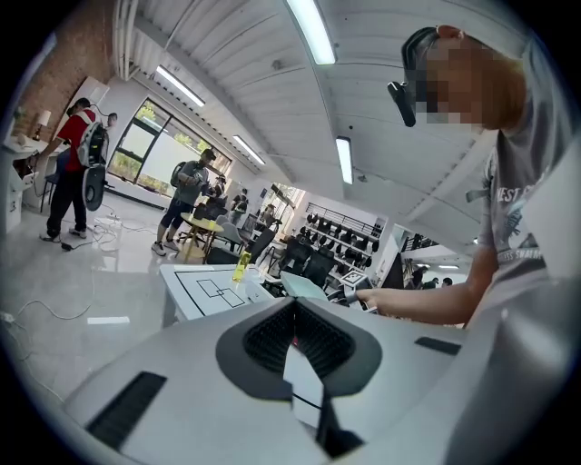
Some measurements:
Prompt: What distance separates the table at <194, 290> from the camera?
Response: 0.39 meters

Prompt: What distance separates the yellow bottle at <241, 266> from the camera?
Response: 0.59 meters

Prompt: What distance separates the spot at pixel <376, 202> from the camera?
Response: 3.44 meters

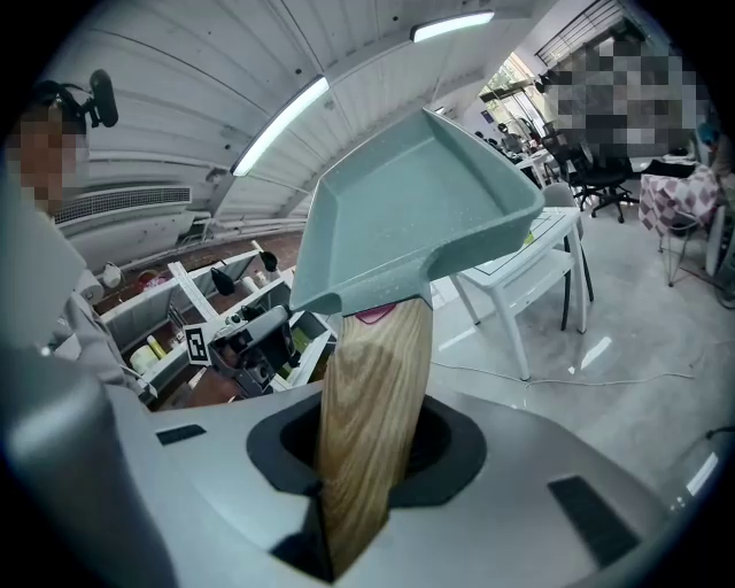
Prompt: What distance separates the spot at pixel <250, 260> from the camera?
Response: 1.83 meters

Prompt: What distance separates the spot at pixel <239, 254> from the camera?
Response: 2.34 meters

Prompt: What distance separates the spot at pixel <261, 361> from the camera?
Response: 0.27 meters

